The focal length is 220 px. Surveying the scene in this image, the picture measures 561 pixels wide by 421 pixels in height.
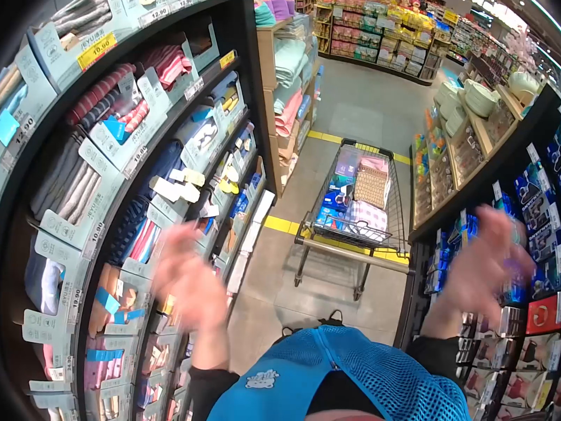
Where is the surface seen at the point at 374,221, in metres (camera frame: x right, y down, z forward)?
(0.479, 0.052, 1.025)

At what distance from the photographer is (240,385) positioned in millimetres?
242

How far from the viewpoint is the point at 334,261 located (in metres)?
1.577

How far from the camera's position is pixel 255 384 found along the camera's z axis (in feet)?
0.784

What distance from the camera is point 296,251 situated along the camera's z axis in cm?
168.9

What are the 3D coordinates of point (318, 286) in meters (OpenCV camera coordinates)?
(0.276, 0.563, 1.520)

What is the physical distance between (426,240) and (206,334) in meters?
1.638

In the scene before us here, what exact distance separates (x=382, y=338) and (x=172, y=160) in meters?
1.636

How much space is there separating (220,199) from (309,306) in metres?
1.013

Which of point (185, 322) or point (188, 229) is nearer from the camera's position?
point (185, 322)

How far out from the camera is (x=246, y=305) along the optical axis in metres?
1.459

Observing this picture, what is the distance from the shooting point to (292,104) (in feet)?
3.778

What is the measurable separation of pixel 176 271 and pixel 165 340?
2.265 feet

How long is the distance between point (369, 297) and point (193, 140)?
1507mm

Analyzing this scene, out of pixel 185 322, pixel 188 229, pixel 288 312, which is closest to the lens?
pixel 185 322

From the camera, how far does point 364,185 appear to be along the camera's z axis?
1.074m

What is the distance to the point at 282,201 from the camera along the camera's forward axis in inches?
70.99

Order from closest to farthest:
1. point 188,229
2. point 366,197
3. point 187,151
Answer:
point 187,151 < point 188,229 < point 366,197

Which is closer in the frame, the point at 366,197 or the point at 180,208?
the point at 180,208

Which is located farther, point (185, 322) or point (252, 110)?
point (252, 110)

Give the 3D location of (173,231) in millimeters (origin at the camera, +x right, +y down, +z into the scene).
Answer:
(-355, 66, 647)

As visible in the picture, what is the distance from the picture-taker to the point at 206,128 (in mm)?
689

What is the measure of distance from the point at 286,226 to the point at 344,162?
2.418 ft
